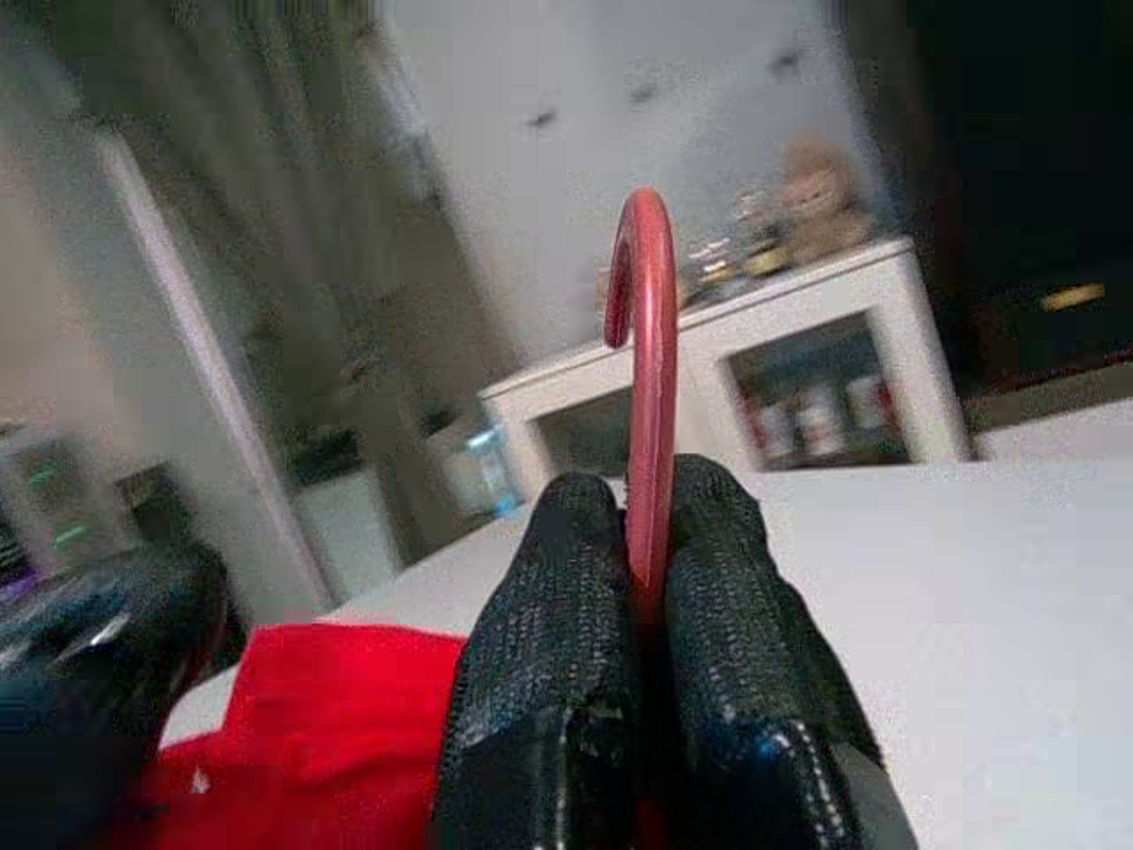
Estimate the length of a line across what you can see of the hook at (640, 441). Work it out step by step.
Real size ~ 5.1 cm
Endpoints: (640, 188), (640, 624)
Apparent size = 624 - 188 = 436 px
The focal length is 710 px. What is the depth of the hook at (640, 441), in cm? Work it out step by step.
Depth = focal length * real size / apparent size = 710 * 5.1 / 436 = 8.3 cm
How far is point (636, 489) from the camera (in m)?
0.073
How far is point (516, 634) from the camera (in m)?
0.062
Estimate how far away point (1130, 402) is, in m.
0.952
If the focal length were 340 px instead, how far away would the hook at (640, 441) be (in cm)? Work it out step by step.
Depth = focal length * real size / apparent size = 340 * 5.1 / 436 = 4.0 cm
